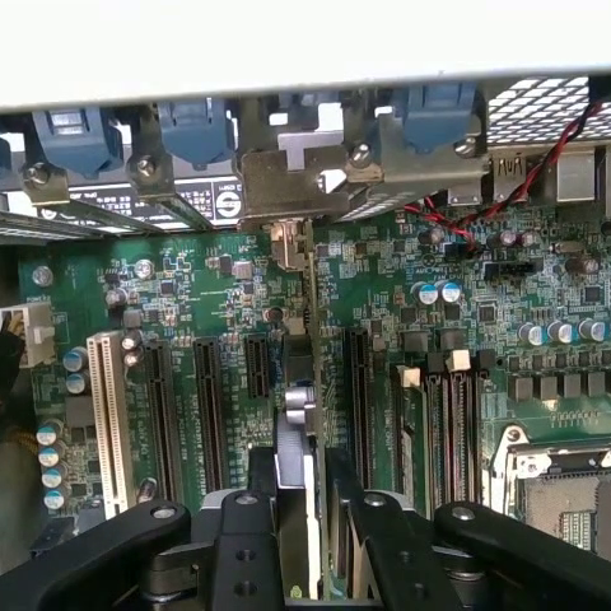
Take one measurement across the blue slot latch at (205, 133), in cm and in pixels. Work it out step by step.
Actual span ≈ 1.2 cm
Edges: (162, 138), (232, 131)
Apparent span = √((232 - 162)² + (138 - 131)²) = 70 px
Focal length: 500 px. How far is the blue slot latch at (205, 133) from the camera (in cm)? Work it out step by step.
Depth = focal length × actual span / apparent span = 500 × 1.2 / 70 = 8.6 cm
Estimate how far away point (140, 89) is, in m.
0.053
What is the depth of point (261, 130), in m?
0.093
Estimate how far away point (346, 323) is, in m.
0.209
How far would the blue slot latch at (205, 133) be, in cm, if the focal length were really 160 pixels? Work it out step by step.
Depth = focal length × actual span / apparent span = 160 × 1.2 / 70 = 2.7 cm
